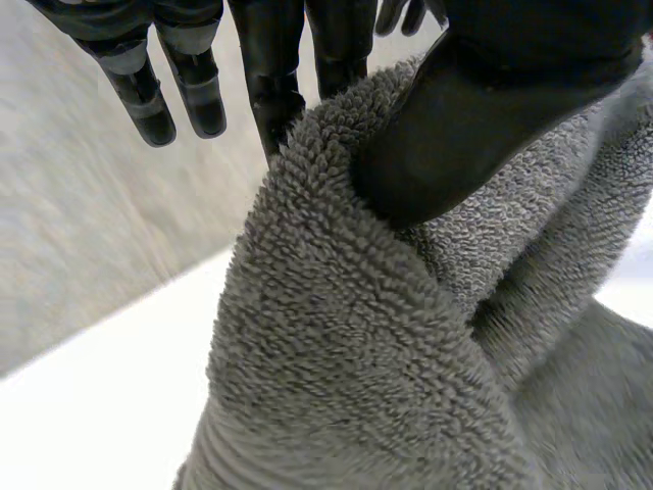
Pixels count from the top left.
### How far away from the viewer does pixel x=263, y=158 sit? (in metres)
about 0.733 m

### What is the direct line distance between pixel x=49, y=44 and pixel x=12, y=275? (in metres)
about 0.307 m

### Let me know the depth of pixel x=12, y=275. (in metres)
about 0.524 m

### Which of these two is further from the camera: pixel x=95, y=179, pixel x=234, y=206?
pixel x=234, y=206

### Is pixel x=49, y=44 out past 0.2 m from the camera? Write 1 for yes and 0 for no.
1

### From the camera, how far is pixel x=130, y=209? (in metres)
about 0.604 m

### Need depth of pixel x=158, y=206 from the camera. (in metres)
about 0.629 m

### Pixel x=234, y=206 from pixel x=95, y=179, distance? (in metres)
about 0.219 m

